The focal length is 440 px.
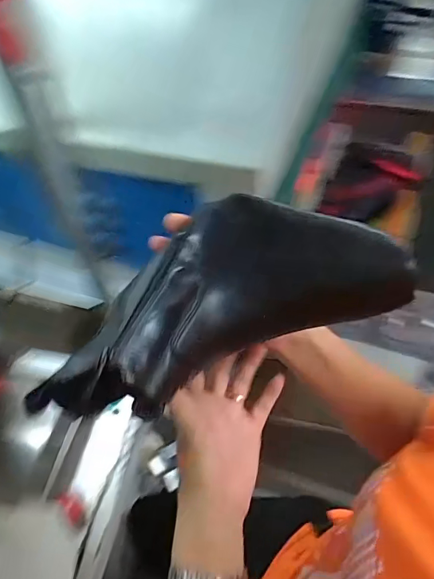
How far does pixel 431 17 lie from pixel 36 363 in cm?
199.2

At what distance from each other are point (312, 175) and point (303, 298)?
2.846ft

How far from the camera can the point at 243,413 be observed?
0.377m

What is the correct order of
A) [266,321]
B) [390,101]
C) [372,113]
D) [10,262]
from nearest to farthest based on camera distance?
[266,321]
[10,262]
[372,113]
[390,101]

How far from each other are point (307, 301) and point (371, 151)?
3.092 feet

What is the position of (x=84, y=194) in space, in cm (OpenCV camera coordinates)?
(-24.6, -17.7, 81.0)

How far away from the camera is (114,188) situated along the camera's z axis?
0.794 metres

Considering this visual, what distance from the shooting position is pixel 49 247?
3.340 ft

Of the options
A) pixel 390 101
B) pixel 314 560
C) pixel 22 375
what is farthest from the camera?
pixel 390 101

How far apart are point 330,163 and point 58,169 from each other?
0.689 m

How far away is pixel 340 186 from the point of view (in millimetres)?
1070

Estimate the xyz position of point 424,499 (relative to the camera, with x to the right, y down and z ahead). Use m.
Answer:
(0.135, 0.136, 0.283)

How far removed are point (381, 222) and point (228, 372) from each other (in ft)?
2.551

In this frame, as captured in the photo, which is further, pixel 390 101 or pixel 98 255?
pixel 390 101

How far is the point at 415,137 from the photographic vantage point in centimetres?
113.3

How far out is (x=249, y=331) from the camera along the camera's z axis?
1.065 feet

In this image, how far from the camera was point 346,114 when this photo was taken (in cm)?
120.0

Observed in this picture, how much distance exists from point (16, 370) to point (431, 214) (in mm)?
925

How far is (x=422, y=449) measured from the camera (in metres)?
0.350

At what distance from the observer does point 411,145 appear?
3.685 ft

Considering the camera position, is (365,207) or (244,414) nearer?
(244,414)

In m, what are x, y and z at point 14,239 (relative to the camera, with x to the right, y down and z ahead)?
(-0.467, -0.114, 1.006)

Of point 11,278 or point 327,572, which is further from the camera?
point 11,278
